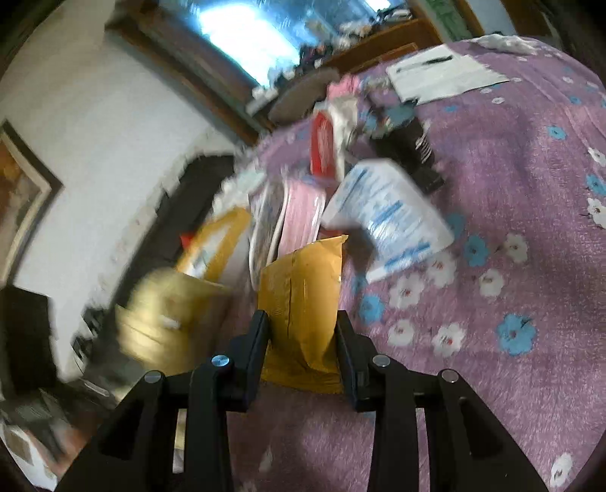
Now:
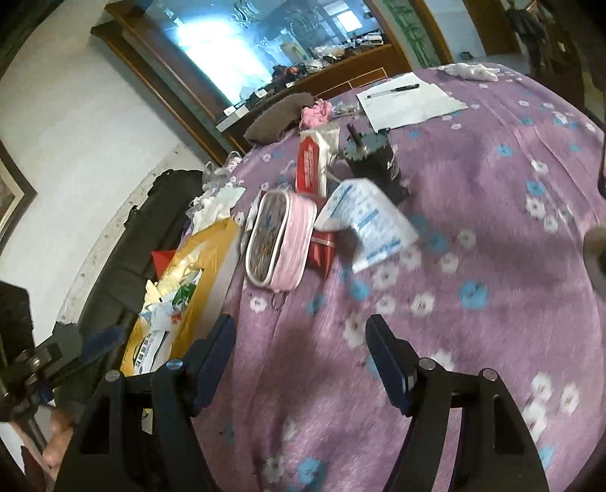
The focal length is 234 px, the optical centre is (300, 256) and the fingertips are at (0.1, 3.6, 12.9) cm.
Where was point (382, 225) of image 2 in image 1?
[406, 222]
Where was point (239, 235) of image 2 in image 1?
[250, 226]
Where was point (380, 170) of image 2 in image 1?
[407, 151]
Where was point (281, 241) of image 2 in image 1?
[279, 238]
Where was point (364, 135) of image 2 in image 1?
[387, 108]
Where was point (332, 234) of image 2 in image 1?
[342, 232]
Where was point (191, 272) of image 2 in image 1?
[201, 265]
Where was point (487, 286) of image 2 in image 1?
[535, 324]
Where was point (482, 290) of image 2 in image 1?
[528, 329]
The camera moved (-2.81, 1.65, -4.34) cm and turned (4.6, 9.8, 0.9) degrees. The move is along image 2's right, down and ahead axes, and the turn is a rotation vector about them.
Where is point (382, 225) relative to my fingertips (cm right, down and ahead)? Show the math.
Same point in image 1: (406, 222)
Lens distortion: too large to triangulate
Depth ≈ 19.1 cm
Right of the camera ≈ 7.0 cm
Down from the camera ≈ -2.7 cm
From the fingertips = (right, down, depth) - fingertips = (7.0, -2.7, 19.1) - (0.1, 3.6, 12.9) = (6.9, -6.3, 6.2) cm
Is that point where the fingertips would close? no
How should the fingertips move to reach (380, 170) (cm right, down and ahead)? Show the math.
Same point in image 1: (407, 151)
Lens distortion: too large to triangulate
Depth ≈ 23.7 cm
Right of the camera ≈ 8.8 cm
Down from the camera ≈ -9.5 cm
From the fingertips = (right, down, depth) - fingertips = (8.8, -9.5, 23.7) - (0.1, 3.6, 12.9) = (8.7, -13.1, 10.8) cm
Is that point where the fingertips would close? no
